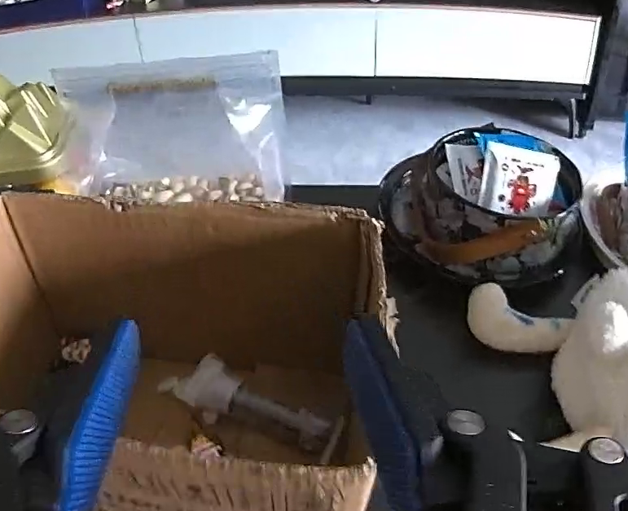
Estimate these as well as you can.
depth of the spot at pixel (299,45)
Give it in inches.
About 48.0 inches

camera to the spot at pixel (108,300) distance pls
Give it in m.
About 0.320 metres

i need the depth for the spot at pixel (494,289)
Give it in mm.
About 368 millimetres

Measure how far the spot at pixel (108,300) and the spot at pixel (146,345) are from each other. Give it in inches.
About 1.9 inches

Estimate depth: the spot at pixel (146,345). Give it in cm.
About 34.8 centimetres

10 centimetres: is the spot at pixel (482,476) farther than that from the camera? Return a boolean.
False

